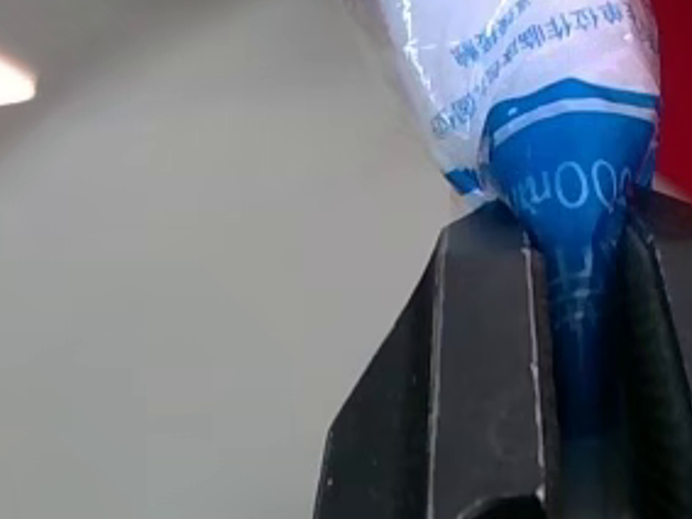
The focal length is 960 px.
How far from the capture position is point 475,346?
6.6 centimetres

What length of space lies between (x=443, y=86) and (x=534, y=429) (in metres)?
0.044

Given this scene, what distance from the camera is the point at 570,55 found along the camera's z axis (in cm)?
8.6

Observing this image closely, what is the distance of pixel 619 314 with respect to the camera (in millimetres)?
78

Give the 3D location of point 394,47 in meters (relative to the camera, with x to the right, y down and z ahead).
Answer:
(0.005, -0.022, 0.100)

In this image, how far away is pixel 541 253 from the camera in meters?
0.082

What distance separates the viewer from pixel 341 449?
66mm

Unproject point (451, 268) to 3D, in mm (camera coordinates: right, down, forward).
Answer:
(8, 1, 74)

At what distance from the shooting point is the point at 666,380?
6.5 centimetres

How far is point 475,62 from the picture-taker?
0.302 ft

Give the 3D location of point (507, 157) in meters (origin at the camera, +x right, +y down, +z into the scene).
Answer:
(0.015, -0.009, 0.087)

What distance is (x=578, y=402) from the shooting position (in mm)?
79

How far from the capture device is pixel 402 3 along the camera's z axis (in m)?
0.099

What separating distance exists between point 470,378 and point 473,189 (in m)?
0.034
